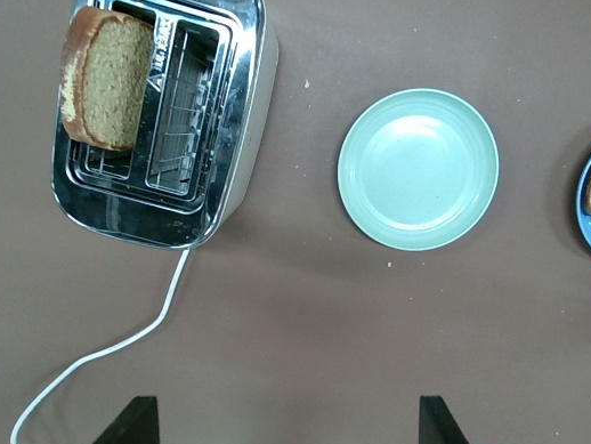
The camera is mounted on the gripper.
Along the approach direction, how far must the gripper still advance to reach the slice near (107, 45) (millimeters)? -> 183 millimeters ahead.
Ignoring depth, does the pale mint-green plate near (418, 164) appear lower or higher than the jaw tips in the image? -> The pale mint-green plate near (418, 164) is higher in the image.
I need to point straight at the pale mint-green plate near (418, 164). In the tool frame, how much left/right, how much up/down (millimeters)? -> It's 135 millimeters to the right and 119 millimeters up.
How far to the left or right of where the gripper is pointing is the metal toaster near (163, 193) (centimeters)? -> About 12.6 centimeters to the left.
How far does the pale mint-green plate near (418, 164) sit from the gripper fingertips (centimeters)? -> Something like 44.7 centimeters.
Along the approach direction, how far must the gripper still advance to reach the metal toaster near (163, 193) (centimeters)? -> That'd be 22.9 centimeters.
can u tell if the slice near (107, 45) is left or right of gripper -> Left, no doubt.
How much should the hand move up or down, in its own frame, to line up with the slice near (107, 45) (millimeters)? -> In the gripper's own frame, the vertical correction needed to align with the slice near (107, 45) is 192 millimeters up.
